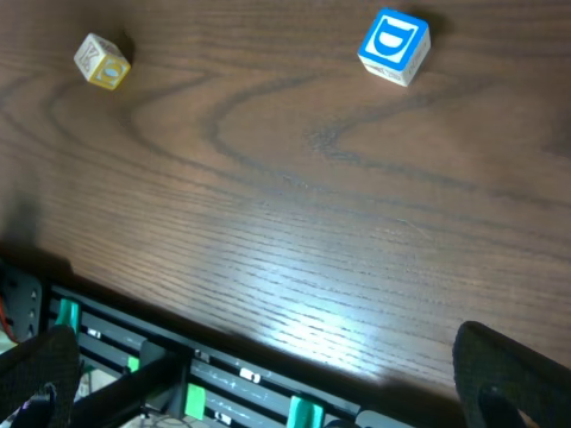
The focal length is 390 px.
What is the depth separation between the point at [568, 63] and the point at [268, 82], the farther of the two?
6.9 cm
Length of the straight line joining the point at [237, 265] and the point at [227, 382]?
8.6 cm
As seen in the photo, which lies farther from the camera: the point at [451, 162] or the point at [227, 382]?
the point at [227, 382]
